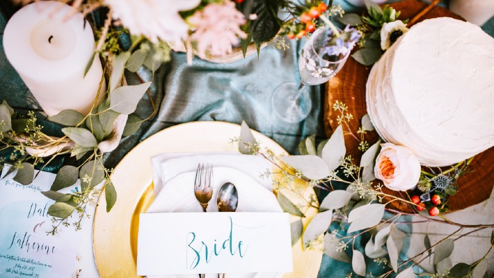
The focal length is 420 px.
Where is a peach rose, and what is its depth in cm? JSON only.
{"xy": [397, 167], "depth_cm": 58.6}
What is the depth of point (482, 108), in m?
0.601
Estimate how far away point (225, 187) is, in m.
0.620
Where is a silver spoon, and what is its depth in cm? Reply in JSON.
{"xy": [227, 198], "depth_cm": 61.8}
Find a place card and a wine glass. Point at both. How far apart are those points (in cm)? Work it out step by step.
Place card: pixel (213, 243), depth ≈ 59.7 cm
Wine glass: pixel (313, 71), depth ≈ 58.4 cm
Offset in the image plane ≈ 27.7 cm
Depth offset = 59.7 − 58.4 = 1.3 cm
Total distance = √(offset in the image plane² + depth offset²) = √(27.7² + 1.3²) = 27.7 cm
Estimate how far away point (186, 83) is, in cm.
72.3
